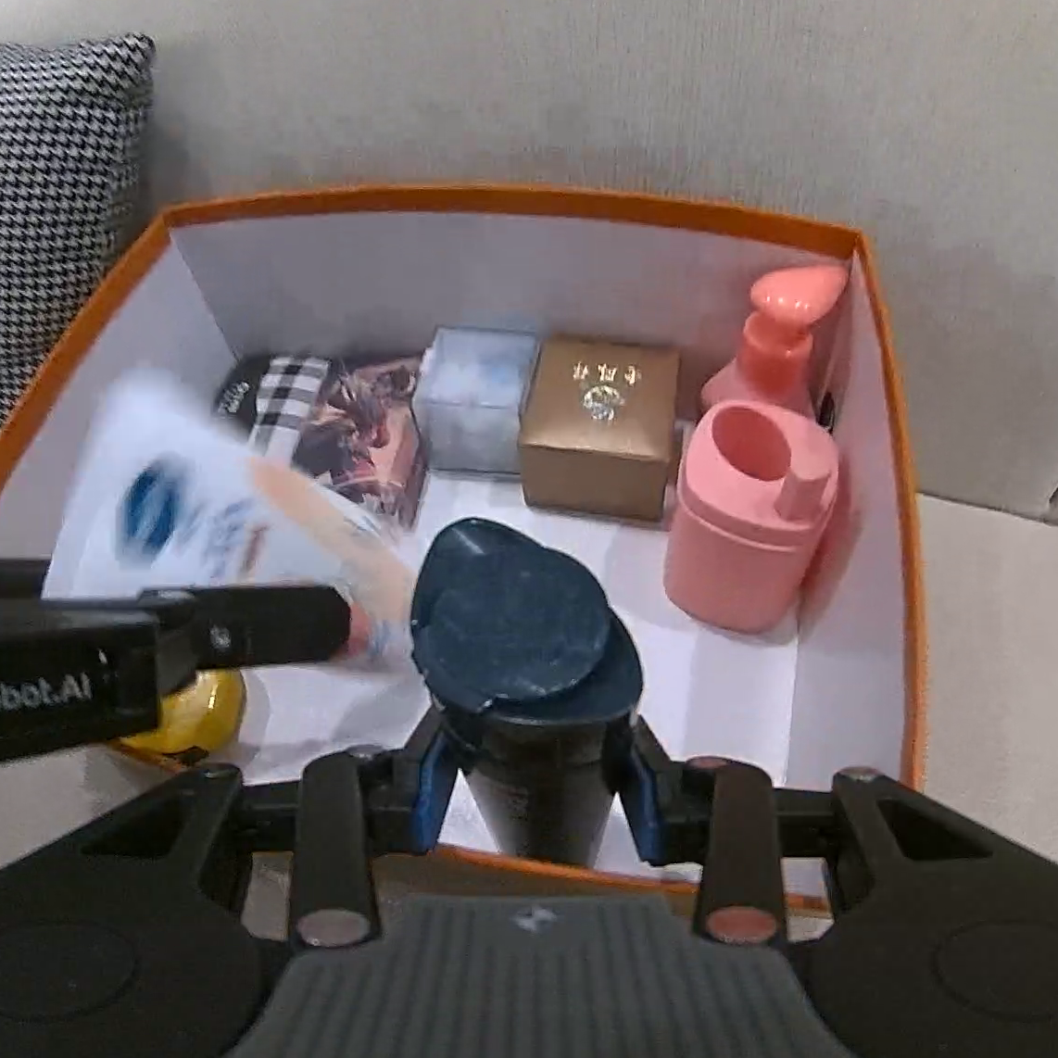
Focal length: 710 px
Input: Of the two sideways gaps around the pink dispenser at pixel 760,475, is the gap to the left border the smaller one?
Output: No.
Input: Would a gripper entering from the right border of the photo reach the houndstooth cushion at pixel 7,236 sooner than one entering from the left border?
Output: No.
